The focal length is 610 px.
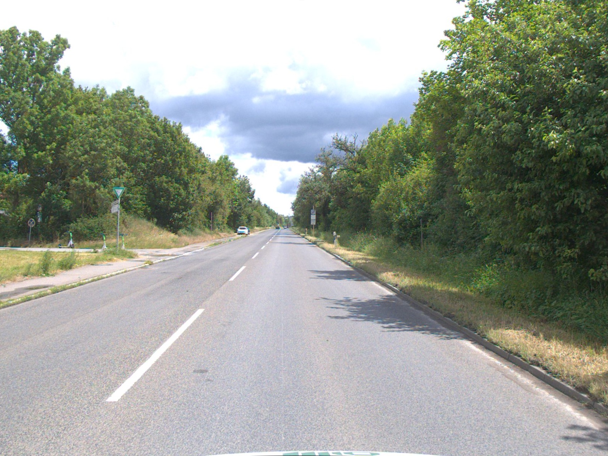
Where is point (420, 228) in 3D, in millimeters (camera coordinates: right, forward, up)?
(5034, 26498, -35)

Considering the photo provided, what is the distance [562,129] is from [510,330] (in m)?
3.20

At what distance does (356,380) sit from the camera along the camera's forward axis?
623 cm

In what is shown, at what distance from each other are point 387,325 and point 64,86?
44240 millimetres

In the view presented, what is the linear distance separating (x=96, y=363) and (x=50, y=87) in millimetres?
45617

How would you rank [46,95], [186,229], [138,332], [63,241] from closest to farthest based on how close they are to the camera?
[138,332], [63,241], [46,95], [186,229]

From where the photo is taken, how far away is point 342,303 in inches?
489

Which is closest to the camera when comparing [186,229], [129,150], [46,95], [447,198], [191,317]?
[191,317]

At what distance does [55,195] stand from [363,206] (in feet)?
80.5

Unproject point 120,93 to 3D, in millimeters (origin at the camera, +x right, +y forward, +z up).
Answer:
(-16231, 54179, 11371)

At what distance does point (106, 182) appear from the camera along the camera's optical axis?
47348mm

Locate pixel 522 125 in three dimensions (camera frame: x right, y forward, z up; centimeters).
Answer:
(365, 1028, 164)

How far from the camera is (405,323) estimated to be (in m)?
9.91

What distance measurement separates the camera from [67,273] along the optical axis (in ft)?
69.6

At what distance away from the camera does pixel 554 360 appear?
6.50m

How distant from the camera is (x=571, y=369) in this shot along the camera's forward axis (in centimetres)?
618

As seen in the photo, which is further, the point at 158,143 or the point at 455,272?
the point at 158,143

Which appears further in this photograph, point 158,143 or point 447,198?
point 158,143

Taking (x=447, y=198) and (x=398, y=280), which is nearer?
(x=398, y=280)

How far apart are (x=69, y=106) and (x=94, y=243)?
12.6 m

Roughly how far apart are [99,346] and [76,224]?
125 ft

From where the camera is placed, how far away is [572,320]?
9.78 m

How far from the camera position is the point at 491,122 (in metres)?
10.7
